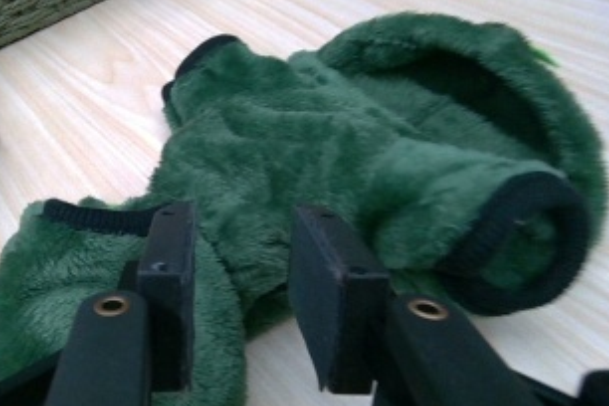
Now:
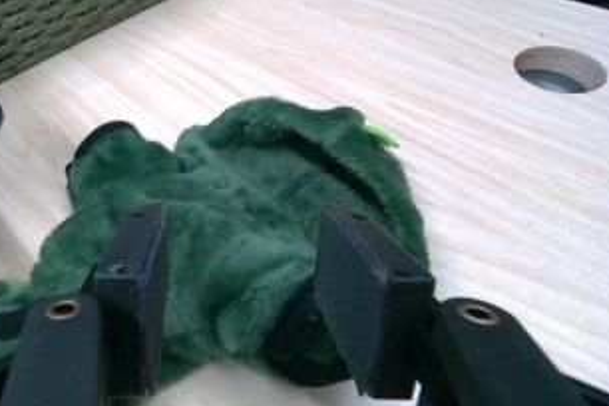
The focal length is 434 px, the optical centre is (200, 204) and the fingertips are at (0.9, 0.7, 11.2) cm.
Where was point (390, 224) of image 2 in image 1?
[556, 149]
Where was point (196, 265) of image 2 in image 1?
[353, 169]
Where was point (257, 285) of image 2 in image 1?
[439, 188]
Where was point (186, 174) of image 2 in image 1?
[310, 89]
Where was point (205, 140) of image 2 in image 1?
[322, 61]
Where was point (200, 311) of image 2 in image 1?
[357, 221]
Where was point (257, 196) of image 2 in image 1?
[391, 116]
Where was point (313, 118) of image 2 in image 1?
[467, 27]
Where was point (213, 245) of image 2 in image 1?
[373, 149]
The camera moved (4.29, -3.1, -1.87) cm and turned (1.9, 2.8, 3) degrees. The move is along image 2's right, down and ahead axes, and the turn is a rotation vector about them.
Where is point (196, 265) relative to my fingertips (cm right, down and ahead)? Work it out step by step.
Same point in image 1: (353, 169)
Lens distortion: small
Without the rotation = (353, 169) rotated by (-1.9, -2.8, -3) degrees = (328, 177)
Parallax in x = 328 − 196 = 132 px
Pixels from centre = 328 − 200 = 128 px
Depth = (focal length × move right − pixels from centre × move ahead) / parallax = (434 × 4.29 − 128 × (-1.87)) / 132 = (1861.86 − (-239.36)) / 132 = 2101.22 / 132 = 15.9 cm
Right of the camera = (x − centre x) × depth / focal length = (196 − 200) × 15.9 / 434 = -0.1 cm
Down from the camera = (y − centre y) × depth / focal length = (265 − 204) × 15.9 / 434 = 2.2 cm
Offset = (right, down, depth) − fingertips = (-0.1, 2.2, 15.9) − (0.9, 0.7, 11.2) = (-1.0, 1.5, 4.7) cm
Would the fingertips close on that exact spot? no
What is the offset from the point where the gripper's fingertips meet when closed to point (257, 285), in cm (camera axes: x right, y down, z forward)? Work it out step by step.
Same point in image 1: (439, 188)
Lens distortion: small
Without the rotation = (439, 188) rotated by (-1.9, -2.8, -3) degrees = (411, 191)
Parallax in x = 411 − 257 = 154 px
Pixels from centre = 411 − 200 = 211 px
Depth = (focal length × move right − pixels from centre × move ahead) / parallax = (434 × 4.29 − 211 × (-1.87)) / 154 = (1861.86 − (-394.57)) / 154 = 2256.43 / 154 = 14.7 cm
Right of the camera = (x − centre x) × depth / focal length = (257 − 200) × 14.7 / 434 = 1.9 cm
Down from the camera = (y − centre y) × depth / focal length = (285 − 204) × 14.7 / 434 = 2.7 cm
Offset = (right, down, depth) − fingertips = (1.9, 2.7, 14.7) − (0.9, 0.7, 11.2) = (1.0, 2.0, 3.5) cm
Would the fingertips close on that exact spot? no
